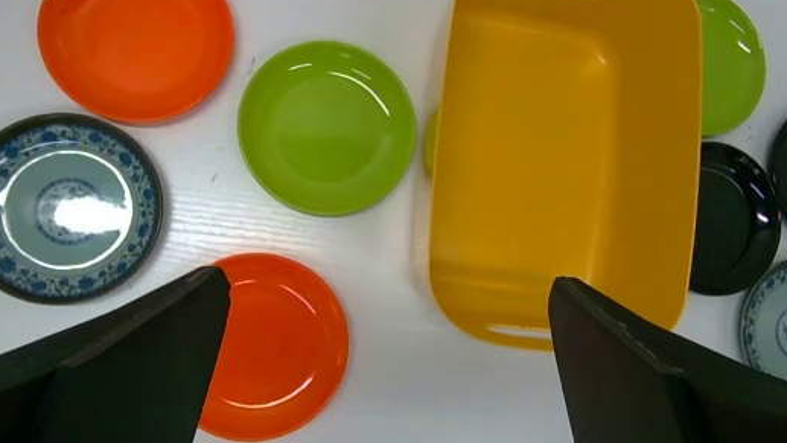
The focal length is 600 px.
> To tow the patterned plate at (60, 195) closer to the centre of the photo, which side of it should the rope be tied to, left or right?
Right
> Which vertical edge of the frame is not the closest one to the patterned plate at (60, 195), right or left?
Right
